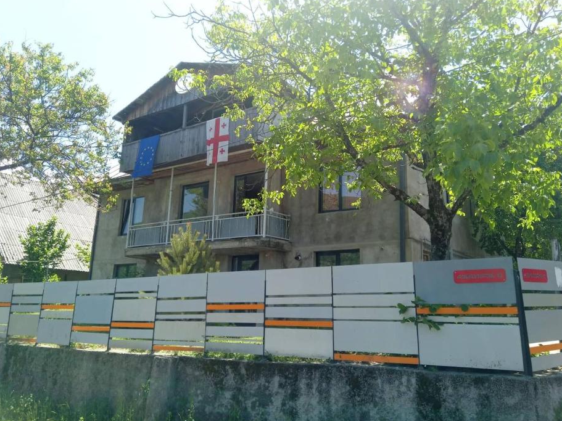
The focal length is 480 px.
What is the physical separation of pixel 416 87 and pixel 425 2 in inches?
56.4

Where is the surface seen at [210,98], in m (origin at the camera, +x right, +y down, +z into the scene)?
(-2.70, -4.31, 18.43)

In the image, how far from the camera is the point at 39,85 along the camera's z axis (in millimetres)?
15442

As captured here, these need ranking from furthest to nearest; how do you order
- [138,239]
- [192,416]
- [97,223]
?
[97,223]
[138,239]
[192,416]

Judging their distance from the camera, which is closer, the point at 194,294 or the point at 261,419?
the point at 261,419

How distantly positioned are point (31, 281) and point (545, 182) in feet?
81.3

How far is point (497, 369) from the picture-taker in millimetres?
6236

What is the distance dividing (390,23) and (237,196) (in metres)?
10.4

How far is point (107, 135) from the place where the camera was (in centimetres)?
1710

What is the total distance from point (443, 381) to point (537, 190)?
3686mm

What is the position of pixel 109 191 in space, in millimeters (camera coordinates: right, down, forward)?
(-6237, -699, 17581)

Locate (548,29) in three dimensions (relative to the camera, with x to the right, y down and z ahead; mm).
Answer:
(4163, -2820, 7413)

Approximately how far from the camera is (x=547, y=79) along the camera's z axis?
23.8ft

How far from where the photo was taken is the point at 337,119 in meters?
8.41

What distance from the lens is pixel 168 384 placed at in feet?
28.1

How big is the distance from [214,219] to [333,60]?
9.13 meters

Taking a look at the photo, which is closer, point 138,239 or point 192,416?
point 192,416

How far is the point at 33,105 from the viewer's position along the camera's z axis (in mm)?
15270

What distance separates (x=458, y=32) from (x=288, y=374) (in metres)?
6.07

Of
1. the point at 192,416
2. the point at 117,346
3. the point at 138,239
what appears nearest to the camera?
the point at 192,416

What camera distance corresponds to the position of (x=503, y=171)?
6294 mm

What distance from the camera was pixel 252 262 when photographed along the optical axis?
1652cm

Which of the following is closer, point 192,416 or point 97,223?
point 192,416
